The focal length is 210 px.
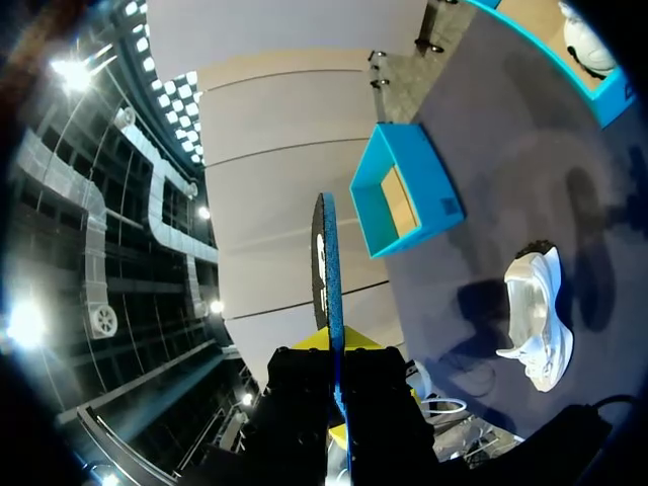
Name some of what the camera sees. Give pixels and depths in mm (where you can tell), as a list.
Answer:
- pale grey-and-white lace-up sneaker (538,314)
- flat black oval insole (330,264): 106 mm

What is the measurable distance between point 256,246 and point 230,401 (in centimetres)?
665.6

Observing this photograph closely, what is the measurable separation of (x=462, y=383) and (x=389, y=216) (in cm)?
69.1

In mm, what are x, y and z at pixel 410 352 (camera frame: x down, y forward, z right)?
(507, 912, 351)

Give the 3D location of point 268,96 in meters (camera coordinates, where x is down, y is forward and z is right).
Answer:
(-1.451, 1.574, -0.664)

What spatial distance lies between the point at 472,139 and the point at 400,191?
1.220 ft

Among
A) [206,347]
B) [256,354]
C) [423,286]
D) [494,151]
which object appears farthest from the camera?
[206,347]

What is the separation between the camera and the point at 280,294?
1.676m

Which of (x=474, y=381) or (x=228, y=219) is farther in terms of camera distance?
(x=228, y=219)

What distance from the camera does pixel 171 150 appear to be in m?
3.794

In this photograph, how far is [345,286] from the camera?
175.6cm

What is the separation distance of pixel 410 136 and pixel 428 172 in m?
0.119

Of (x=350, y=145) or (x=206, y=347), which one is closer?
(x=350, y=145)

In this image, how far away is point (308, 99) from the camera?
169.2 cm

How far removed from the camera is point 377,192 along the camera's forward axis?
0.835 m

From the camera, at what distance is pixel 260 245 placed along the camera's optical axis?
183.7cm

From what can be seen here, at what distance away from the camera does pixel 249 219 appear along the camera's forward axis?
1.812m

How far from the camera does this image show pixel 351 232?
1980 mm
